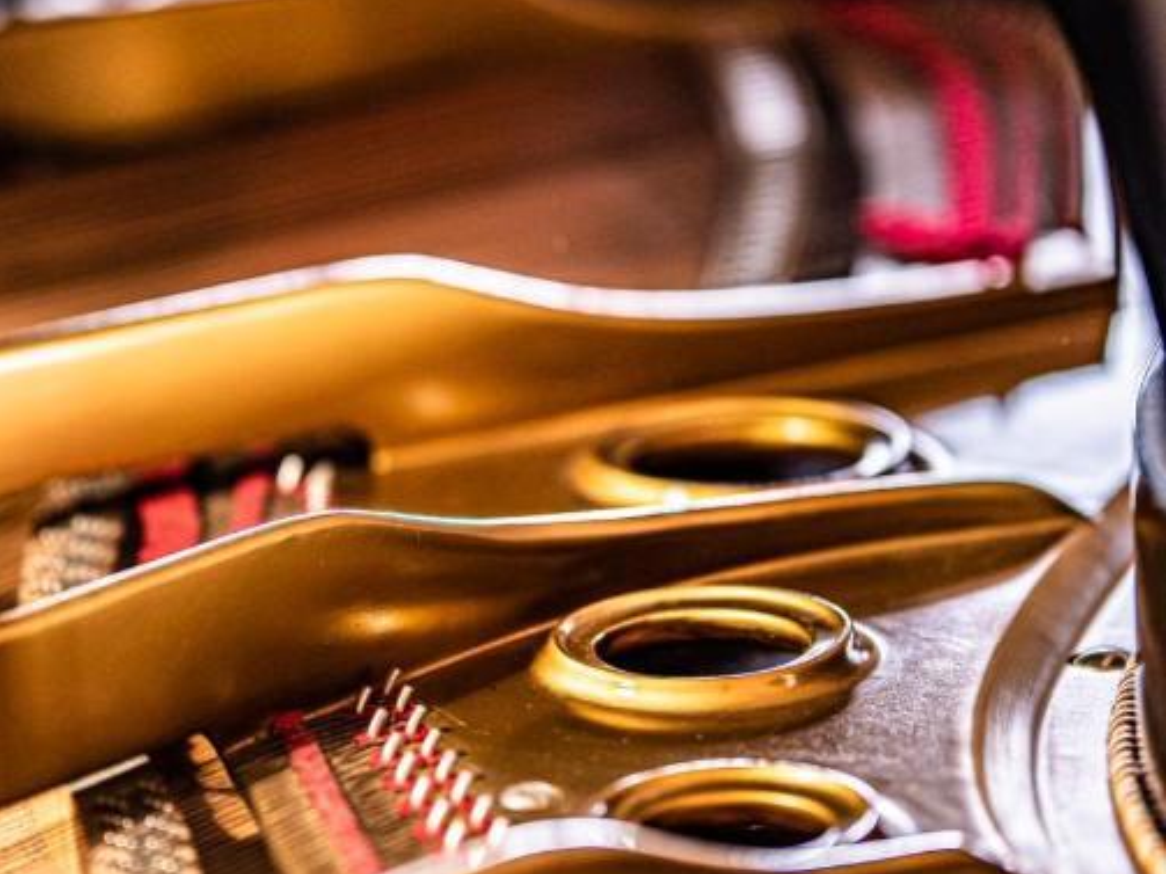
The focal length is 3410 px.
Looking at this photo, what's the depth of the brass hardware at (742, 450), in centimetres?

The camera sees the brass hardware at (742, 450) at a depth of 125 centimetres.

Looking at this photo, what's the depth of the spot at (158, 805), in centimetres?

The camera sees the spot at (158, 805) at a depth of 99 centimetres.

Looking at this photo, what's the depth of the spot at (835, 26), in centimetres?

The camera sees the spot at (835, 26) at a depth of 171 centimetres.

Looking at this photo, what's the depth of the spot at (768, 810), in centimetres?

The camera sees the spot at (768, 810) at a depth of 97 centimetres.

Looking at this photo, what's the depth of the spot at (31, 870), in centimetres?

The camera sees the spot at (31, 870) at a depth of 96 centimetres.

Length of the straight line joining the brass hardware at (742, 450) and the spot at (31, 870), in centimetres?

The distance separating the brass hardware at (742, 450) and the spot at (31, 870) is roughly 39 centimetres.

